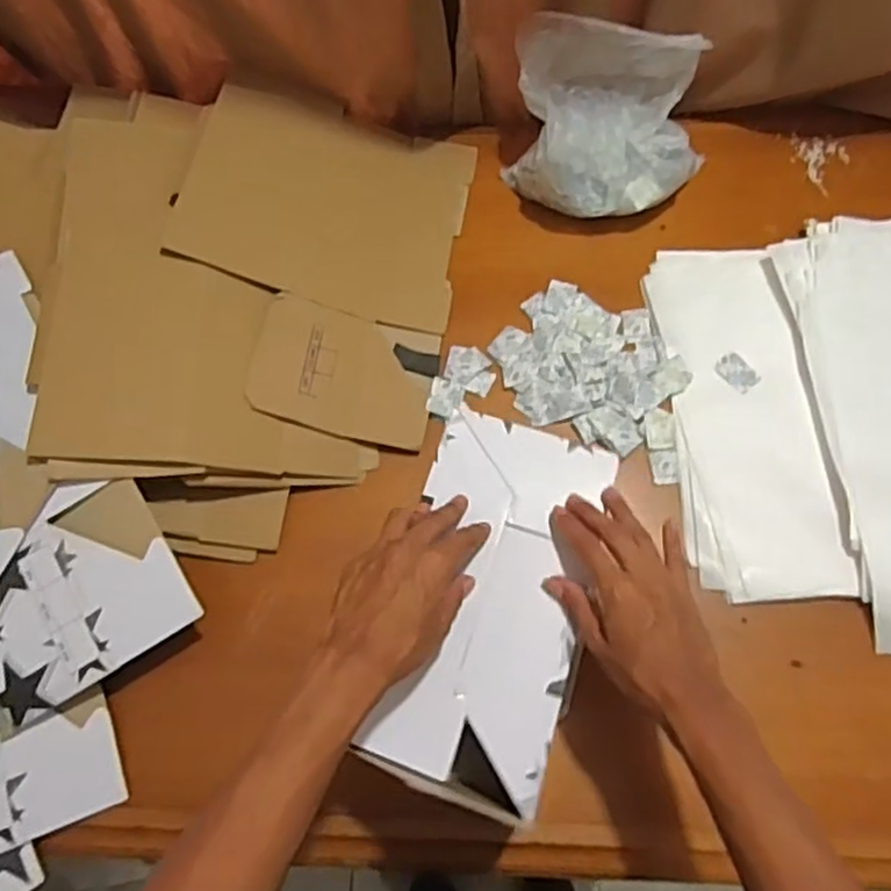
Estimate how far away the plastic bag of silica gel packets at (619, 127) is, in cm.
80.7
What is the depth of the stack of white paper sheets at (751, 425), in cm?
74.3
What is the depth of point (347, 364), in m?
0.77
